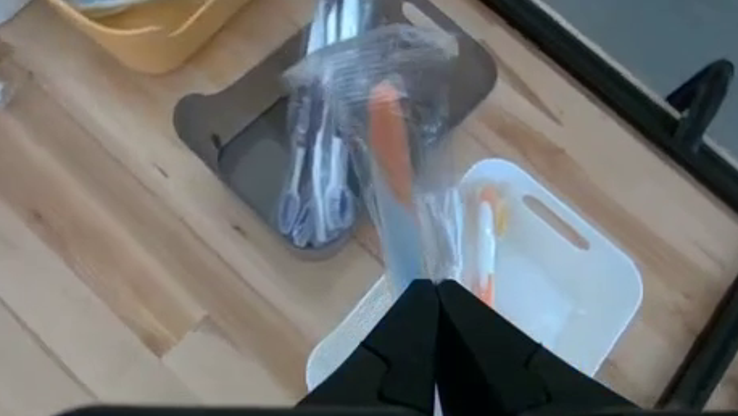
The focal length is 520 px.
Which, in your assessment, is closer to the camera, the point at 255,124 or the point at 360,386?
the point at 360,386

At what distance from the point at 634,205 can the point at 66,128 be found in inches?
18.21

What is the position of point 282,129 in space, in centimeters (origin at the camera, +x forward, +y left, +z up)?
(42.5, 6.9, 6.3)

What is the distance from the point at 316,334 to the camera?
381 millimetres

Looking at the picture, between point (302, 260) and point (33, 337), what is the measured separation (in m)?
0.190

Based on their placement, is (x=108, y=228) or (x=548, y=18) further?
(x=548, y=18)

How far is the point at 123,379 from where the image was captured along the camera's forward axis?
361 millimetres

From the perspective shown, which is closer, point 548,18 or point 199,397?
point 199,397

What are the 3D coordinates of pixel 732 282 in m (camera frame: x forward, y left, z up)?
(0.423, -0.303, -0.063)

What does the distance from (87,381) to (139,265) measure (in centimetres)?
8.4

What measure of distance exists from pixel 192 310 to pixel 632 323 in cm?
33.6

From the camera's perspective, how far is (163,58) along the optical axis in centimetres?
39.1

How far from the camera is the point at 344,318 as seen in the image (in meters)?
0.385

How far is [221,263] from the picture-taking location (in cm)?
39.0

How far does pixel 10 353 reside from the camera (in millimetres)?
358

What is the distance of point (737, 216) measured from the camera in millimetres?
442

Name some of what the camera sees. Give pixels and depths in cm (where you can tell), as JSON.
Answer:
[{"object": "white bin", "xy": [577, 282], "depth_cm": 38.4}, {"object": "wrapped orange-handled toothbrush", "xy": [389, 145]}]

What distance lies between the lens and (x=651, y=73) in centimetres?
154.2
